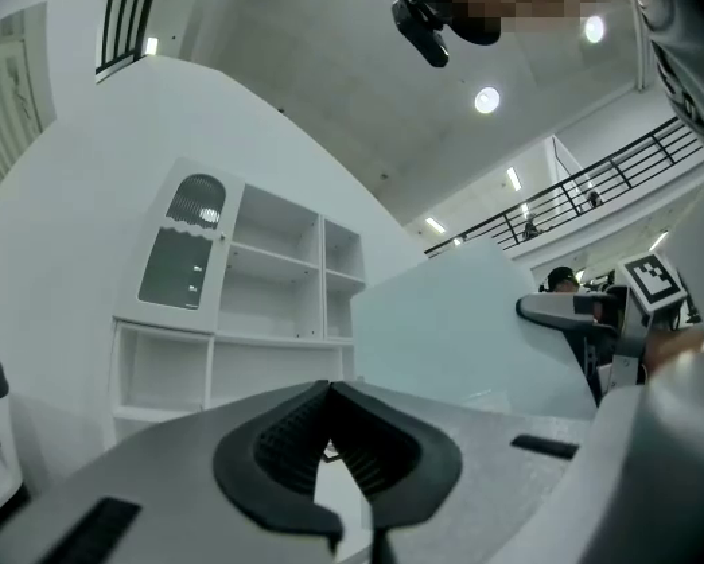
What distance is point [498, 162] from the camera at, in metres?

4.635 m.

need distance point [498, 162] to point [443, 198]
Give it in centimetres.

192.6 cm.

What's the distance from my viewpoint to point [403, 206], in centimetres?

583.9 cm.

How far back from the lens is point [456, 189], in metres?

5.391 m.

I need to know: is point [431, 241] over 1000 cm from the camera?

No.

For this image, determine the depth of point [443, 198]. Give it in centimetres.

548.2 cm.

